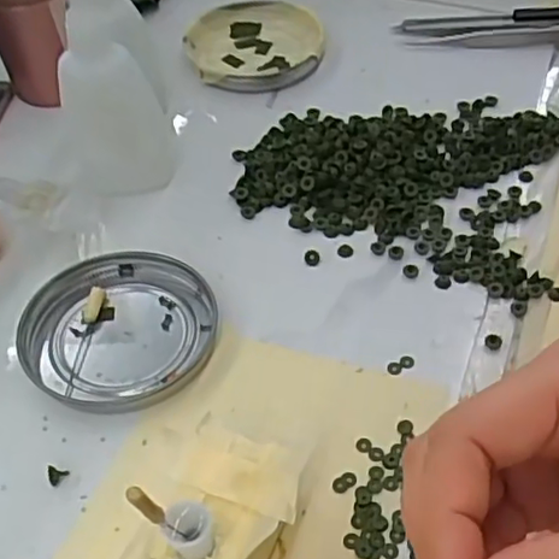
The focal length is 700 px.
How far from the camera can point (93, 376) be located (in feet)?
0.964

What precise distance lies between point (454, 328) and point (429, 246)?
1.86 inches

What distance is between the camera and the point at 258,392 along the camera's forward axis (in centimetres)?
28.2

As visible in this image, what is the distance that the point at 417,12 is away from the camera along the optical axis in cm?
46.4

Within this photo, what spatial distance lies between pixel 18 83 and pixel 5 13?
0.039 metres

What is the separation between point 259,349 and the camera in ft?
0.974

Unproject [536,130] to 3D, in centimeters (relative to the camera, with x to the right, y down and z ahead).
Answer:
(13.5, -7.6, 37.1)

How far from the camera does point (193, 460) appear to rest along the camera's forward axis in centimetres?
22.6

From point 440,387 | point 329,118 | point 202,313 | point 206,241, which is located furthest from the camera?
point 329,118

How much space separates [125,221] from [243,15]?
0.602ft

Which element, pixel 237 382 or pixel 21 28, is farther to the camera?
pixel 21 28

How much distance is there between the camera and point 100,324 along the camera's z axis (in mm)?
312

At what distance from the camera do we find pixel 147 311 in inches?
12.46

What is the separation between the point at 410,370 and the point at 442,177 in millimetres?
115

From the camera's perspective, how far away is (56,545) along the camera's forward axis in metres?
0.245

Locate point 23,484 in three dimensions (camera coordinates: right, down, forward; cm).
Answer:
(-9.5, 7.7, 26.3)

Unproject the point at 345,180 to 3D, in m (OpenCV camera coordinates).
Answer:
(0.033, -0.046, 0.349)

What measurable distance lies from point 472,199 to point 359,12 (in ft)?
0.599

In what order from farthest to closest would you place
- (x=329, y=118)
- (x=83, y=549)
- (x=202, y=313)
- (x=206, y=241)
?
(x=329, y=118) > (x=206, y=241) > (x=202, y=313) > (x=83, y=549)

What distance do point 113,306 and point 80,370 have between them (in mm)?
35

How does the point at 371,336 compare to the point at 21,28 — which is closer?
the point at 371,336

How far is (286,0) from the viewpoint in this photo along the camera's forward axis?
469 mm

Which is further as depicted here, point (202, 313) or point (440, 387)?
point (202, 313)
